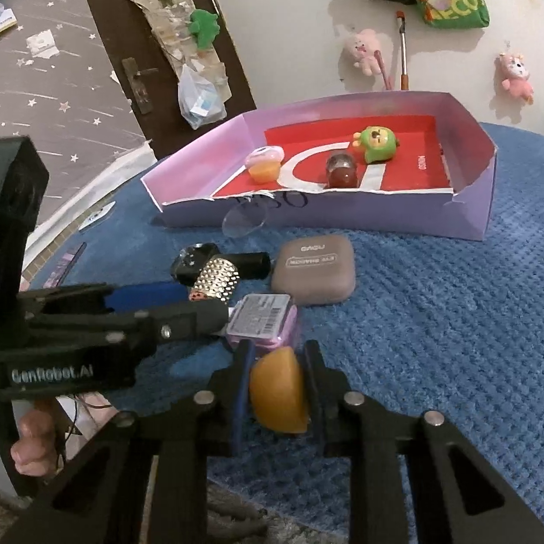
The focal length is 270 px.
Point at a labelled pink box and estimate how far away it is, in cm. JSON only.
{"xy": [264, 322], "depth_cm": 13.0}
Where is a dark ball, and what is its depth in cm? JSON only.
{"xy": [342, 174], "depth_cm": 21.1}
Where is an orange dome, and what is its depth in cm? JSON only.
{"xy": [279, 392], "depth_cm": 8.9}
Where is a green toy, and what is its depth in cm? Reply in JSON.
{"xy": [377, 143], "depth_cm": 23.8}
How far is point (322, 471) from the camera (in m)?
0.089
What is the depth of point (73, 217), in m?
0.592
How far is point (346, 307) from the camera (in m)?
0.144
